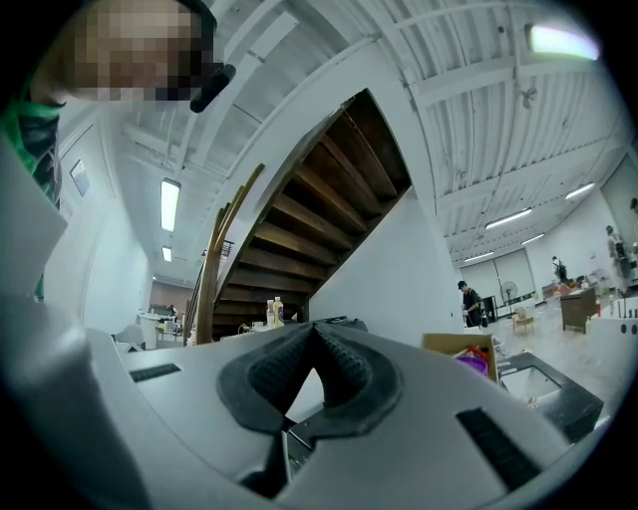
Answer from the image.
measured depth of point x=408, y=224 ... 61.7 inches
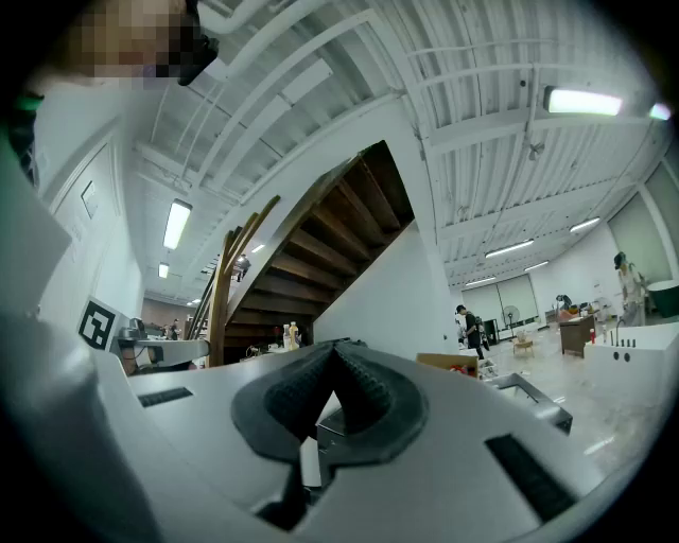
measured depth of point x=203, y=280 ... 131.6 inches
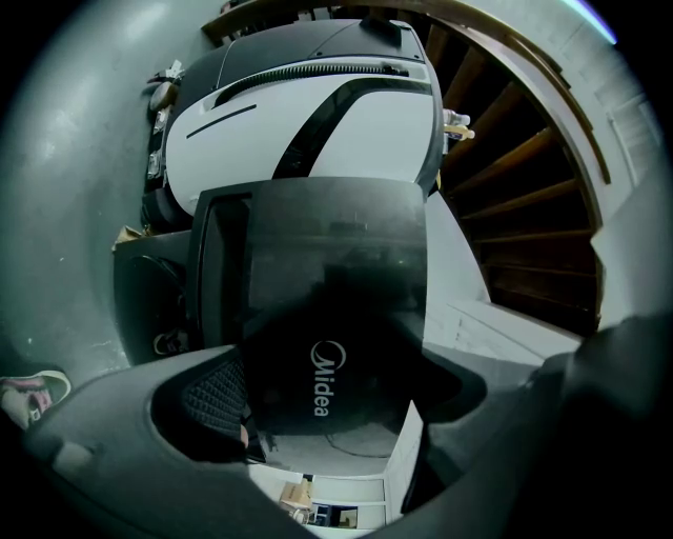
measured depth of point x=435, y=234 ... 57.0 inches
